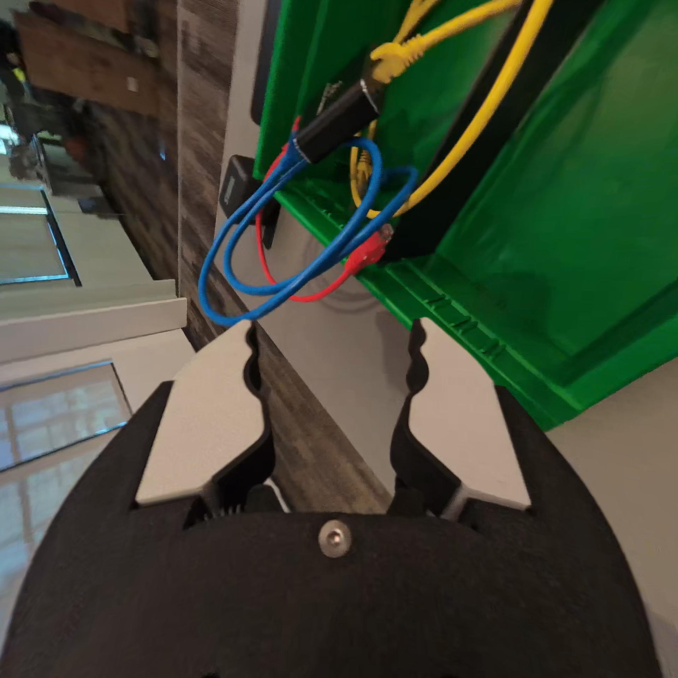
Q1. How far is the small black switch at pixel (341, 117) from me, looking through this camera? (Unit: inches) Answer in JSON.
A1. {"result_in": 6.8}

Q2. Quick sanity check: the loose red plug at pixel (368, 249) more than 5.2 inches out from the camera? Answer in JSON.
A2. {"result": true}

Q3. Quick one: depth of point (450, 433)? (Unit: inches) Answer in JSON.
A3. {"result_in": 2.9}

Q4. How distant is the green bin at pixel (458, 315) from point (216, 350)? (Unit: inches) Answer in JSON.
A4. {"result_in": 6.3}

